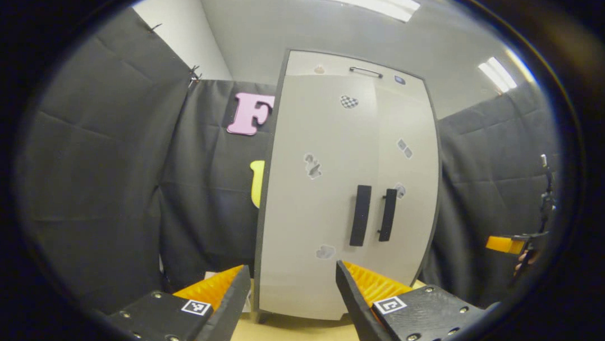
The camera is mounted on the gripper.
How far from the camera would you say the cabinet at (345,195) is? Around 425mm.
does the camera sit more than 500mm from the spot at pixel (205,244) Yes.
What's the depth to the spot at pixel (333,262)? Around 405mm.
